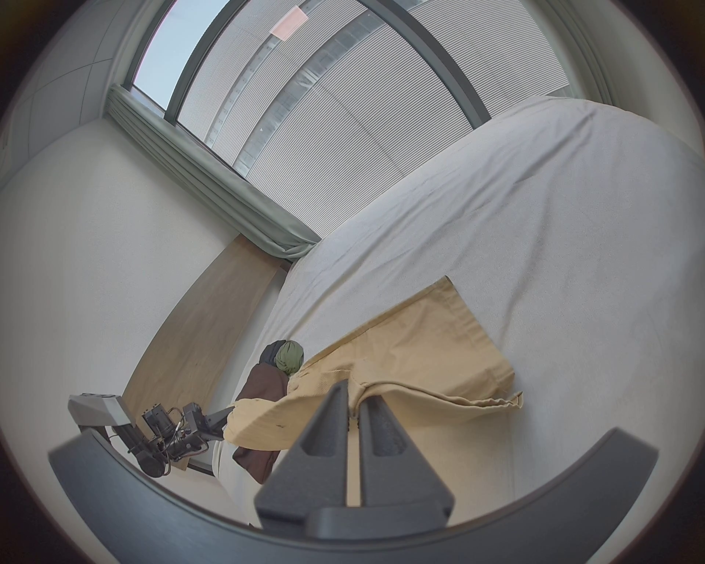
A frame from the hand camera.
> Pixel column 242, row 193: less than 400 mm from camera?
No
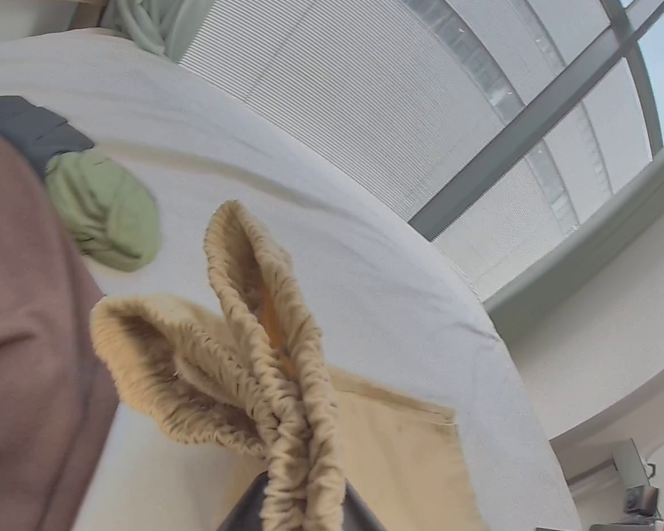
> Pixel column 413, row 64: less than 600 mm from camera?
No
